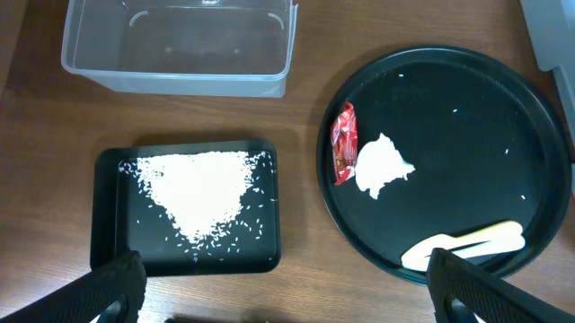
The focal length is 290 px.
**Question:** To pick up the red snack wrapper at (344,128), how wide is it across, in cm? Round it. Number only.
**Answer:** 4

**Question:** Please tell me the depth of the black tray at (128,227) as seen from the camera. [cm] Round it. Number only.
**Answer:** 44

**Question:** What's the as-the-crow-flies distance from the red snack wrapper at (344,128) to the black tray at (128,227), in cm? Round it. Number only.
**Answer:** 36

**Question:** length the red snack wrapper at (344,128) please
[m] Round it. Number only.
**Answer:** 0.10

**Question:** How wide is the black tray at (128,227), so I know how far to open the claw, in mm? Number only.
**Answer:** 267

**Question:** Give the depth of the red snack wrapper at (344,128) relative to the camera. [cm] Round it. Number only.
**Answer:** 42

